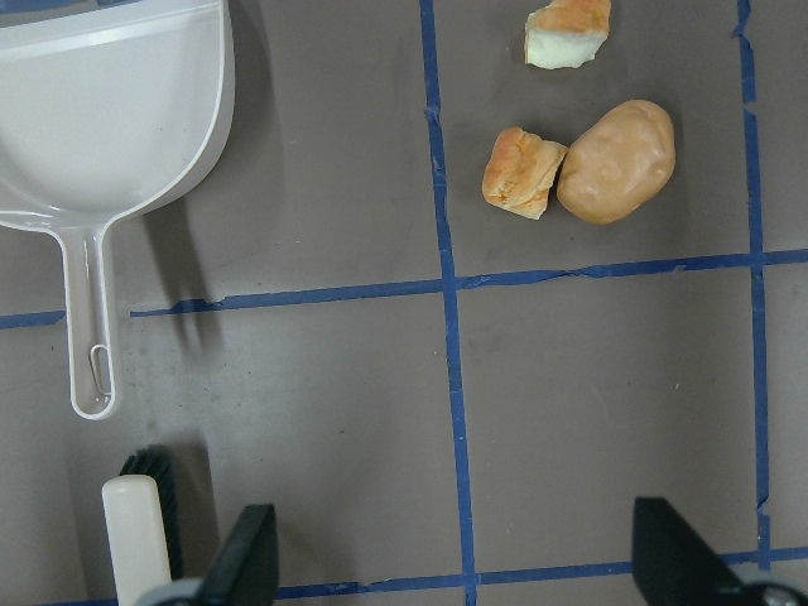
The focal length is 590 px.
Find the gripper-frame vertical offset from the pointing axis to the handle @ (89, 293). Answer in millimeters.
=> 39 mm up.
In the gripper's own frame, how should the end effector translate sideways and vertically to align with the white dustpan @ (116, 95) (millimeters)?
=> 232 mm to the left, 182 mm up.
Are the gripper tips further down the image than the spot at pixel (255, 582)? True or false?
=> False.
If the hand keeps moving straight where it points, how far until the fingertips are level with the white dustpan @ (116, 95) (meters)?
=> 0.304 m.
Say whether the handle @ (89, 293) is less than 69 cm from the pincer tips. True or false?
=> True.
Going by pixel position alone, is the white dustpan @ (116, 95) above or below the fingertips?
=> Above.
